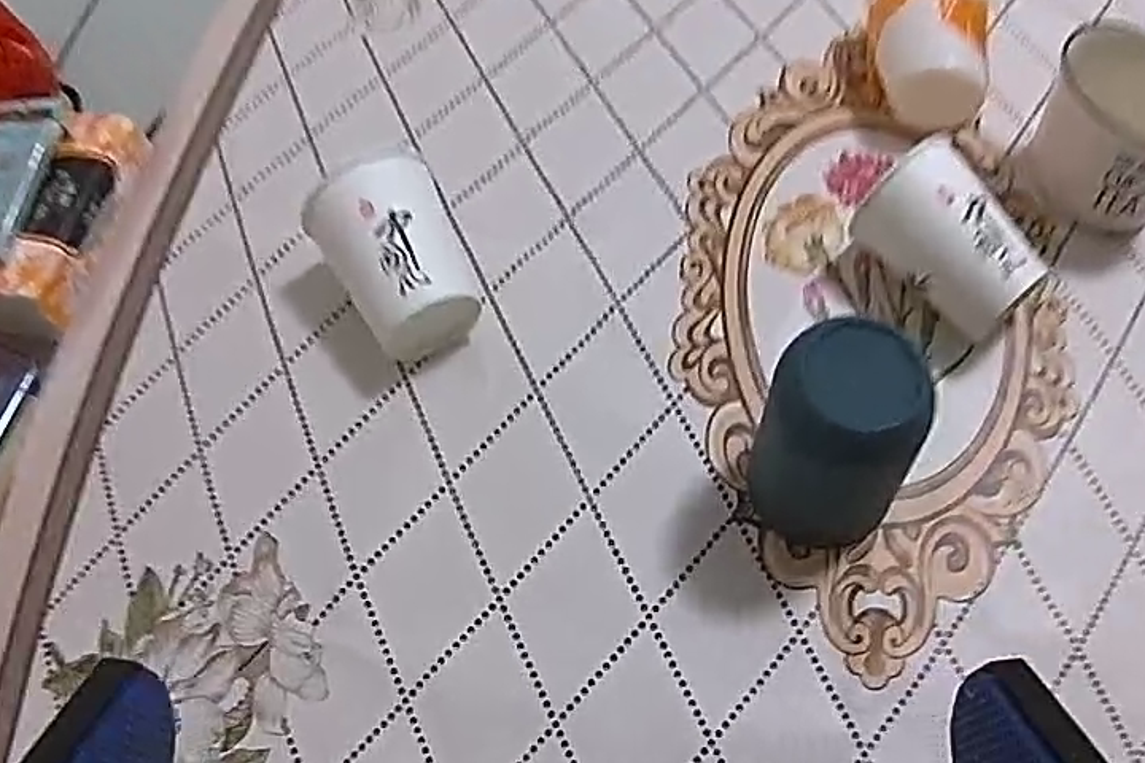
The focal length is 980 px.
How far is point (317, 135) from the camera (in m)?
0.57
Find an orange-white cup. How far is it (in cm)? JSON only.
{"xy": [934, 45], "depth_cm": 48.7}
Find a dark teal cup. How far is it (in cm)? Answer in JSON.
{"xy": [842, 429], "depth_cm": 34.3}
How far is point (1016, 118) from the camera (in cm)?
53.7
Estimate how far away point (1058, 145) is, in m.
0.47
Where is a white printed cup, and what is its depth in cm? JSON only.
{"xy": [950, 244], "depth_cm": 43.4}
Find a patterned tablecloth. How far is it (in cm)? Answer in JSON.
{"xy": [552, 736], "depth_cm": 39.7}
